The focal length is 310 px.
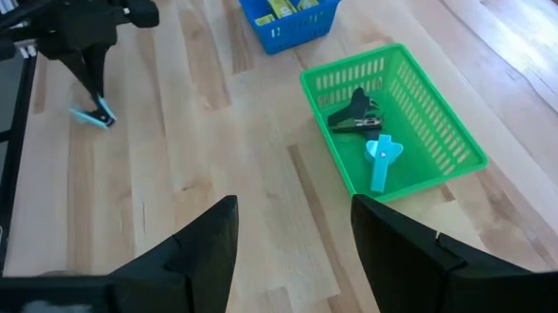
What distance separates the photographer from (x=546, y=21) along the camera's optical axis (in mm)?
385

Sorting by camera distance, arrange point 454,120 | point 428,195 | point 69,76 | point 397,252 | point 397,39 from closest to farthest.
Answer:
point 397,252
point 454,120
point 428,195
point 397,39
point 69,76

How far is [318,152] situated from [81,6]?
27.7cm

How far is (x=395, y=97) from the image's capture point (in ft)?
1.129

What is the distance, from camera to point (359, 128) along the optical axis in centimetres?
32.9

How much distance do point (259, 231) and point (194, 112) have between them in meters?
0.172

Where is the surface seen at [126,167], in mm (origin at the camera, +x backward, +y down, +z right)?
(-352, 13, -176)

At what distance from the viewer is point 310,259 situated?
0.925 feet

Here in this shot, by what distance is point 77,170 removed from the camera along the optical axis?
0.357 m

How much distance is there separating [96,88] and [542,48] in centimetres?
52.4

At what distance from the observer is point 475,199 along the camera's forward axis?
0.291m

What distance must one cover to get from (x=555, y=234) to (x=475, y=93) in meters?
0.159

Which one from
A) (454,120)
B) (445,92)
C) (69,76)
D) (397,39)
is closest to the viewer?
(454,120)

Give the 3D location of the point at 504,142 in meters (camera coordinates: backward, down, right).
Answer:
(-0.316, -0.014, 0.228)

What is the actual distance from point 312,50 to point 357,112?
14.4cm

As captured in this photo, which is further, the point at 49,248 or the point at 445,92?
the point at 445,92

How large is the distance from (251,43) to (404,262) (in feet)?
1.327

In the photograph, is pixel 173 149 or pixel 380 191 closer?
pixel 380 191

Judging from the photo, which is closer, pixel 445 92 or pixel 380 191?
pixel 380 191

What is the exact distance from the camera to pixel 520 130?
32.0cm

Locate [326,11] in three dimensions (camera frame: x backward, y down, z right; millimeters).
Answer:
(-377, -175, 57)

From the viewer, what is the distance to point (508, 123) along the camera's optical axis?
1.068 feet

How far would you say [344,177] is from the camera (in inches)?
10.23
